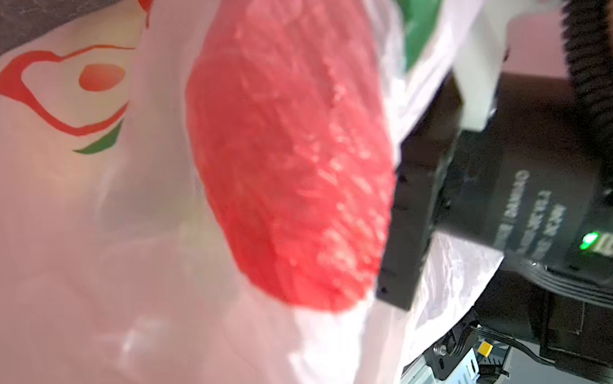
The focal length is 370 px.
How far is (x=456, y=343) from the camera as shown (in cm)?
43.1

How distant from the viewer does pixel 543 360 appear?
1.266ft

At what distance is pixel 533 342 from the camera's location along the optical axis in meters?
0.38

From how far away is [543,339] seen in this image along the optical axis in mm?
365

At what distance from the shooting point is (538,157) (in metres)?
0.12

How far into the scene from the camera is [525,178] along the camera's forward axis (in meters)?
0.12

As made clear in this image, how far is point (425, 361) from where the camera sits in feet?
1.39

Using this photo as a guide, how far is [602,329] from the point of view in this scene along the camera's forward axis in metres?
0.35
